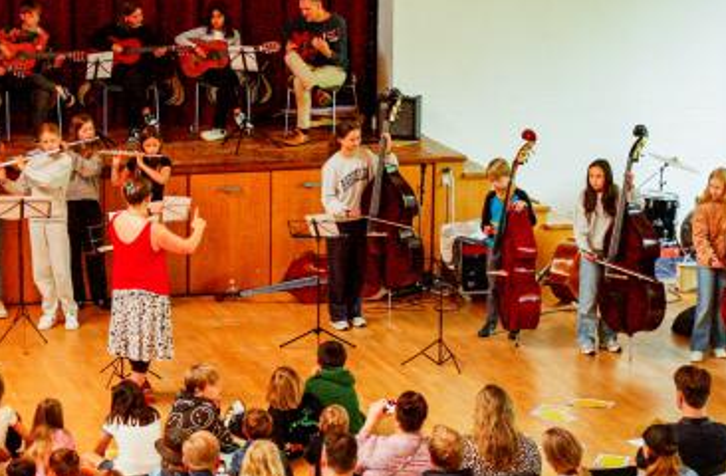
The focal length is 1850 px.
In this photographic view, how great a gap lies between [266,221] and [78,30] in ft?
9.26

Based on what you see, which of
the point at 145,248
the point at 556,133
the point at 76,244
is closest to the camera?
the point at 145,248

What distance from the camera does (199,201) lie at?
47.9 feet

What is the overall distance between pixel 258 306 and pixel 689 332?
3.30 m

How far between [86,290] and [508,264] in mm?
3550

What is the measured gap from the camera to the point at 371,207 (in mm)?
13188

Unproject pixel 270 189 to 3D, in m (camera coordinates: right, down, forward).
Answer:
(-0.74, -0.39, 14.75)

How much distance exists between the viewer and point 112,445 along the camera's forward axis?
31.3 ft

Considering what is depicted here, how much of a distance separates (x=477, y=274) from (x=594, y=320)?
4.94 ft

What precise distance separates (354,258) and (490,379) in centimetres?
152

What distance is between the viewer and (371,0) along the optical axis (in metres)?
16.9

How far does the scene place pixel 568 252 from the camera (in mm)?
13362

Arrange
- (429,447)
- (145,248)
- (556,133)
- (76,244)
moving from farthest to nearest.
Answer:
1. (556,133)
2. (76,244)
3. (145,248)
4. (429,447)

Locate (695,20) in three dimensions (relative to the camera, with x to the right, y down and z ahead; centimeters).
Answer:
(307, -201, 1723)

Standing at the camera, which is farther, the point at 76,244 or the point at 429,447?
the point at 76,244

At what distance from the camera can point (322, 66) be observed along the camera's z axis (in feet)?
50.6

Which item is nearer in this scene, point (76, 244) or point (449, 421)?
point (449, 421)

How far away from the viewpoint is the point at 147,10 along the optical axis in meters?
16.4

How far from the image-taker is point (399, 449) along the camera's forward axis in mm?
8863

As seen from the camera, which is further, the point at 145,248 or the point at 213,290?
the point at 213,290

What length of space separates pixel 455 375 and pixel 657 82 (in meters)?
5.58

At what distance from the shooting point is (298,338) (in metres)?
13.4

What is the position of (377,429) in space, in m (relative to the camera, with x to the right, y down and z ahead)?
(0.09, 1.21, 11.64)
